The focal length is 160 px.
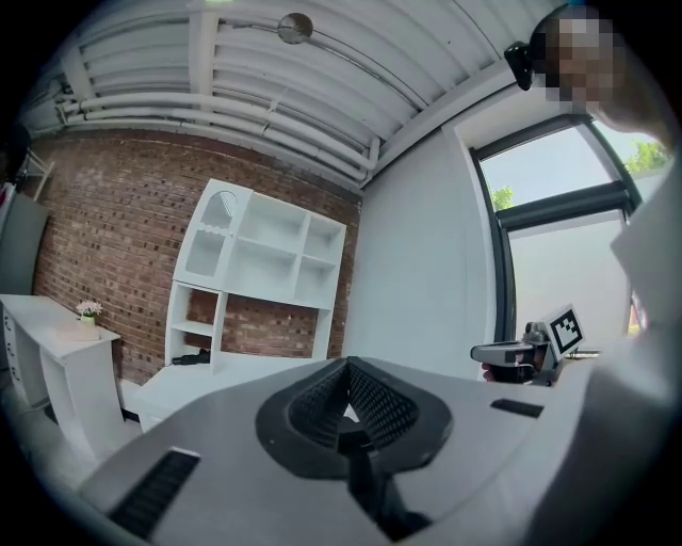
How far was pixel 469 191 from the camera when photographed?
68.0 cm

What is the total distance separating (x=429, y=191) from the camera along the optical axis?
36.64 inches

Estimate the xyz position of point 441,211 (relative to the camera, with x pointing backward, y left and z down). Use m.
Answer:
(-0.834, -0.587, -0.365)

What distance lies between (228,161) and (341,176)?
1.05m

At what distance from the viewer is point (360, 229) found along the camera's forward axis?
162.1 centimetres

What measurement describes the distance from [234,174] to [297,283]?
109.0 cm

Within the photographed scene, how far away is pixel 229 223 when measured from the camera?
0.87m

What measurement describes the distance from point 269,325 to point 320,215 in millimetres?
917

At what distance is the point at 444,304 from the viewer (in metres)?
0.72

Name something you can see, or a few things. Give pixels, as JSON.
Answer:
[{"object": "desk", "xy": [203, 373]}]

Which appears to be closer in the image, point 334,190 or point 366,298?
point 366,298

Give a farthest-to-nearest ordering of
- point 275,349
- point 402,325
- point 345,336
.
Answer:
point 345,336 → point 275,349 → point 402,325

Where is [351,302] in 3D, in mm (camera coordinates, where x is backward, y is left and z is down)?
(-1472, -77, 273)

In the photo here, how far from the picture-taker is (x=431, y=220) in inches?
35.21

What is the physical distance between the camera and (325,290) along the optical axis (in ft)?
3.92

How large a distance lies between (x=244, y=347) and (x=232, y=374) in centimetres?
31.2

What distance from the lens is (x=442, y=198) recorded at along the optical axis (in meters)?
0.84

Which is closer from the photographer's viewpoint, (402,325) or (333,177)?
(402,325)
